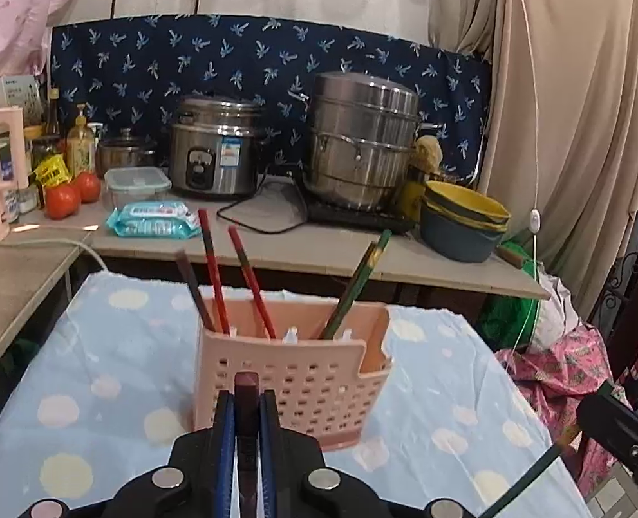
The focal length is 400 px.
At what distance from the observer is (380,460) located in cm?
38.4

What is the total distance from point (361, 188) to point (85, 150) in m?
0.751

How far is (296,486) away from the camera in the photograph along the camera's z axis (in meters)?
0.073

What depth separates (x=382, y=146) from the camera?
0.898 metres

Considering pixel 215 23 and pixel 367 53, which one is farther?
pixel 367 53

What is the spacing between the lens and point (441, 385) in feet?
1.745

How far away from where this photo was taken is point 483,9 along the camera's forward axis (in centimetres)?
107.6

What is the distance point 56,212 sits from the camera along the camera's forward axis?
725mm

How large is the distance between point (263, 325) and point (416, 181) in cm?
89.1

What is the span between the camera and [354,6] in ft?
3.849

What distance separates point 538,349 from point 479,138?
2.251 feet

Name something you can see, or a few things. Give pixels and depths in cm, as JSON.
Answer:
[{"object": "pink basket", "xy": [297, 388], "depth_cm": 33.1}, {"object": "rice cooker", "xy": [217, 147], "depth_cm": 91.7}, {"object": "blue spotted cloth", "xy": [91, 395], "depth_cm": 35.9}]

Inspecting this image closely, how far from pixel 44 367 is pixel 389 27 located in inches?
55.36

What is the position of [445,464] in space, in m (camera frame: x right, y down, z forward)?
(0.153, 0.226, 0.393)

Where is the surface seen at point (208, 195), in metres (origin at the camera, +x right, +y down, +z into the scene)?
(-0.272, -0.162, 0.963)

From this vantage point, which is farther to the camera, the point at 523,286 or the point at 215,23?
the point at 215,23

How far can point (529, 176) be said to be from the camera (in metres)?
1.220
